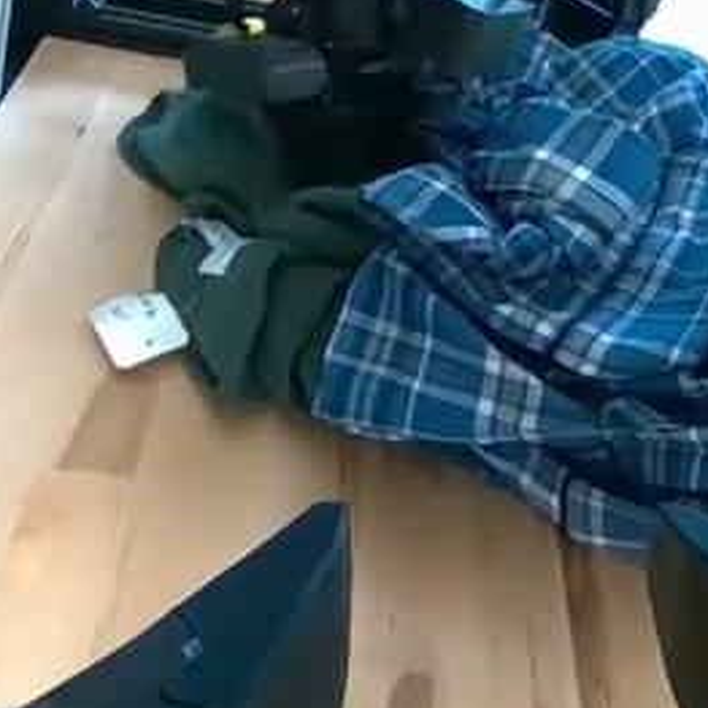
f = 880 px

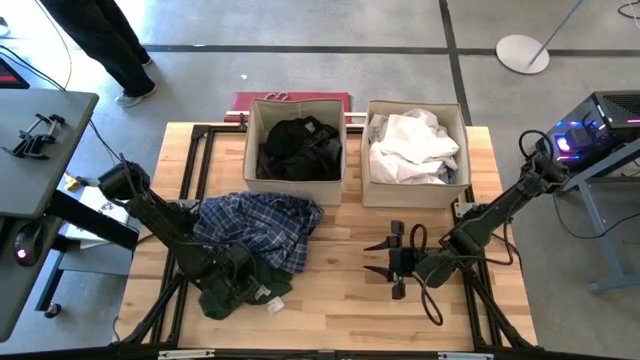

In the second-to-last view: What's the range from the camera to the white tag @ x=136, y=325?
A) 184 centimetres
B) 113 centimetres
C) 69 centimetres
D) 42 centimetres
D)

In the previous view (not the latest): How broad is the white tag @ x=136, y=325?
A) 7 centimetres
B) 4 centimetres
B)

